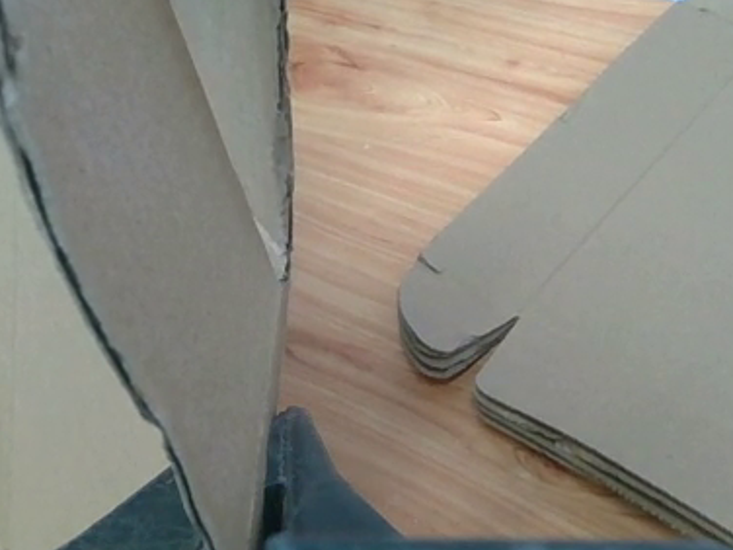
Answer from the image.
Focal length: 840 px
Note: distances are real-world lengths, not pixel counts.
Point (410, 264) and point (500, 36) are 20.2 centimetres apart.
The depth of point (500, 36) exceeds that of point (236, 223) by 46.6 centimetres.
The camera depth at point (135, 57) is 7.8 centimetres.
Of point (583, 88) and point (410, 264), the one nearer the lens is point (410, 264).
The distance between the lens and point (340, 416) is 39.3 centimetres.
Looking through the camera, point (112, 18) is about 7.4 centimetres away.
